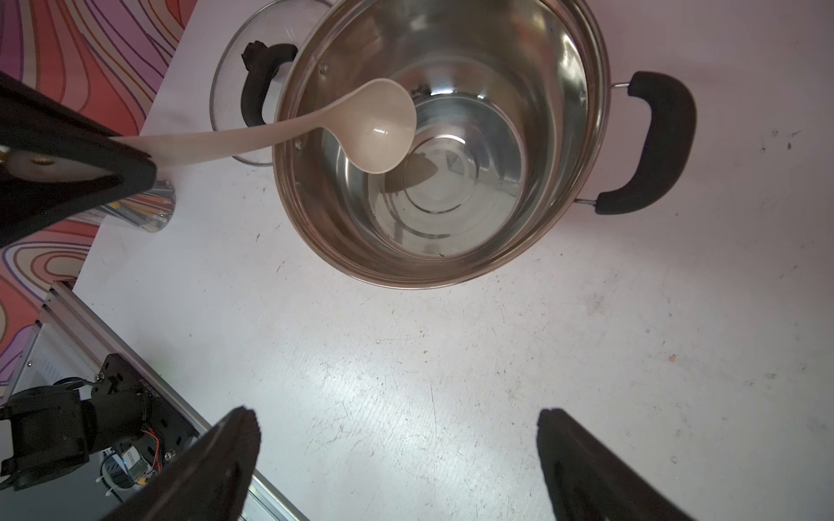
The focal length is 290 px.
need to line up on the spoon, how much each way
A) right by 1.4 in and up by 3.0 in
B) left by 1.4 in and down by 3.0 in
C) left by 1.4 in and up by 3.0 in
D) right by 1.4 in and down by 3.0 in
C)
fingertips to the round steel pot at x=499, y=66 under 6.4 in?
A) Yes
B) No
B)
Quick one: depth of the spoon?
A) 11.9 in
B) 5.8 in
A)
